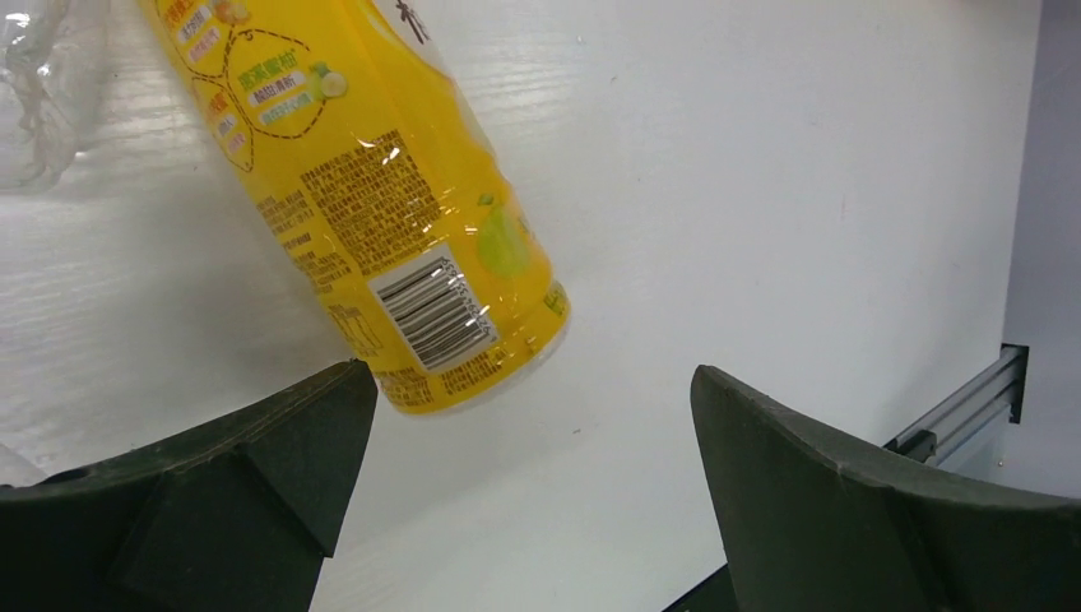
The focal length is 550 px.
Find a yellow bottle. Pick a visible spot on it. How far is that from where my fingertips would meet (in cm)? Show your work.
Where the fingertips would meet: pixel (530, 374), depth: about 14.9 cm
Yellow bottle: pixel (383, 193), depth: about 13.5 cm
Ahead = object depth - fingertip depth = 13.5 - 14.9 = -1.4 cm
Right of the fingertips: about -3.6 cm
Down from the fingertips: about -4.6 cm
Total distance = sqrt(ahead^2 + right^2 + down^2) = sqrt((-1.4)^2 + (-3.6)^2 + (-4.6)^2) = 6.0 cm
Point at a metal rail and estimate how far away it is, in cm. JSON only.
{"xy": [956, 408], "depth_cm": 53.7}
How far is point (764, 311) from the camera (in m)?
0.34
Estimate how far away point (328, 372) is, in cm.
13.0
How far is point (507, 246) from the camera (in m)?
0.15
